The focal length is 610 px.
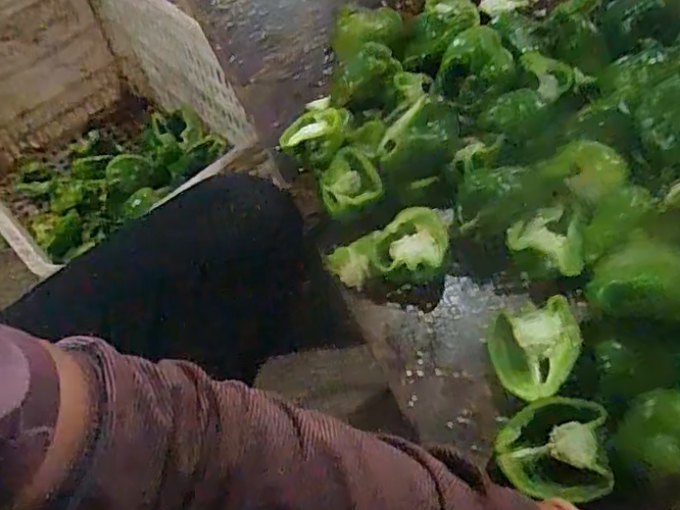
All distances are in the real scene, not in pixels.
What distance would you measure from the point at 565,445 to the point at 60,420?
0.303 m

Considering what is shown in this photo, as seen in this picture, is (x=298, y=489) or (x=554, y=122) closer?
(x=298, y=489)

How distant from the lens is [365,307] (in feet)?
1.560

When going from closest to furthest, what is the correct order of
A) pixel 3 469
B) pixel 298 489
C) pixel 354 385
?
pixel 3 469 → pixel 298 489 → pixel 354 385

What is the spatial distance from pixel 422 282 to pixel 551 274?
0.097 m

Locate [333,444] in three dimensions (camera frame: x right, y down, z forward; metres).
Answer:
(-0.003, 0.096, 0.309)

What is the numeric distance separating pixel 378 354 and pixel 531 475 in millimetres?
134

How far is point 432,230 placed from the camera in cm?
46.4

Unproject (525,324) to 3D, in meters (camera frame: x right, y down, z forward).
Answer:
(0.132, 0.050, 0.432)

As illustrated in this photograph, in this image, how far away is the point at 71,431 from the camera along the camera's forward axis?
23.6 cm

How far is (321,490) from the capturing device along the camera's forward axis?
300 mm

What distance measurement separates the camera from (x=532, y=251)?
0.465 meters

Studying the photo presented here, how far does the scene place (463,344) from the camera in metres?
0.451

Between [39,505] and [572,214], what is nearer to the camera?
[39,505]

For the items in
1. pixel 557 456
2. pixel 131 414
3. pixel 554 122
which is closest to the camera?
pixel 131 414

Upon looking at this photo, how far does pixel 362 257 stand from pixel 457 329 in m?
0.092

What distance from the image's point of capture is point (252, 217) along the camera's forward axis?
0.542 meters

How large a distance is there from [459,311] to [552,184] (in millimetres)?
126

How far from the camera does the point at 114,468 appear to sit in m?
0.252

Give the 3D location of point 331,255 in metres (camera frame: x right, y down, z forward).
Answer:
(-0.007, 0.000, 0.491)

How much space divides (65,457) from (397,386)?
0.842 ft

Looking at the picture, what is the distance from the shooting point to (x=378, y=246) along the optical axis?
18.78 inches

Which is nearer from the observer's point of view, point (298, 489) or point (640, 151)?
point (298, 489)
